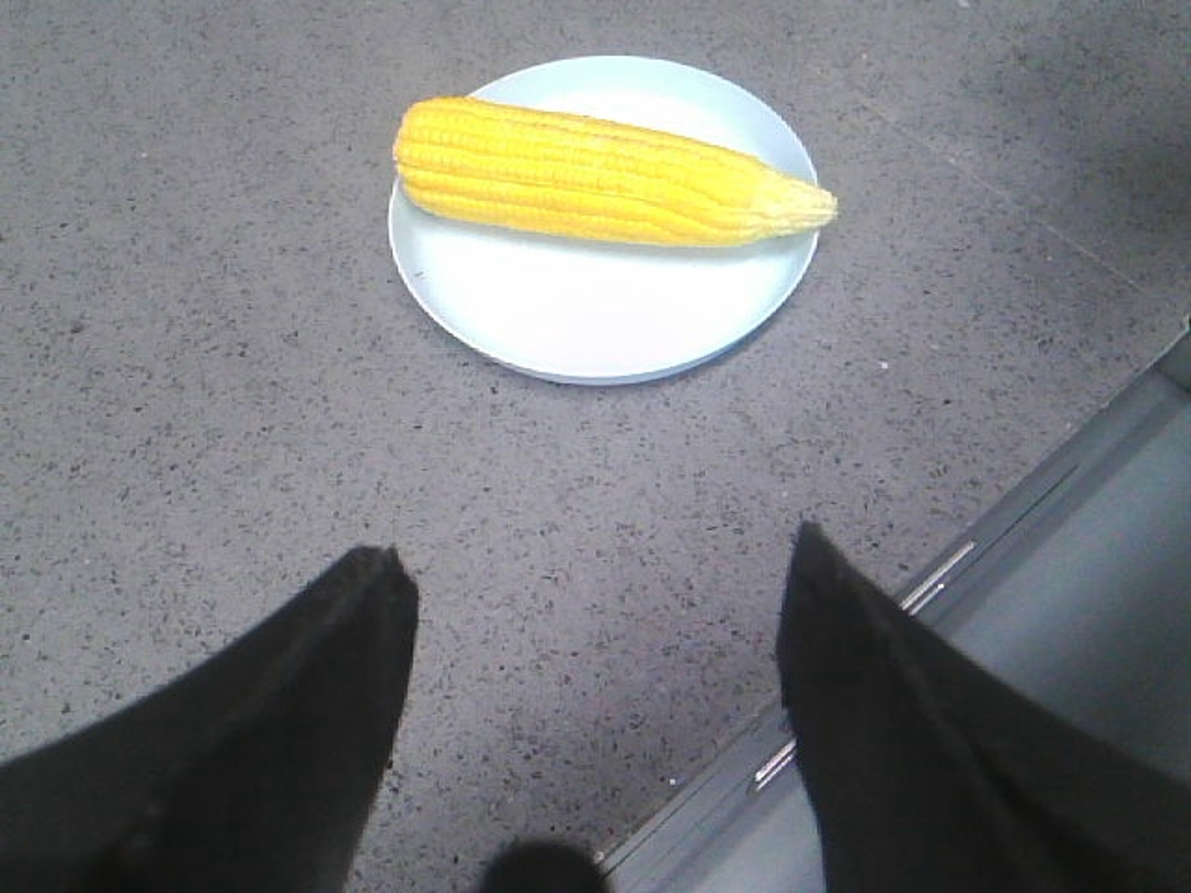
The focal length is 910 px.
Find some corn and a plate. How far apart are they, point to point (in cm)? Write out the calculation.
Corn: pixel (477, 159), depth ≈ 36.9 cm
Plate: pixel (572, 311), depth ≈ 37.9 cm
Offset in the image plane ≈ 7.1 cm
Depth offset = 37.9 − 36.9 = 1.0 cm
Total distance = √(offset in the image plane² + depth offset²) = √(7.1² + 1.0²) = 7.2 cm
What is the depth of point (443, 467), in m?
0.347
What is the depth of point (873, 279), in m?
0.386
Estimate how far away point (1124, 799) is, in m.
0.067
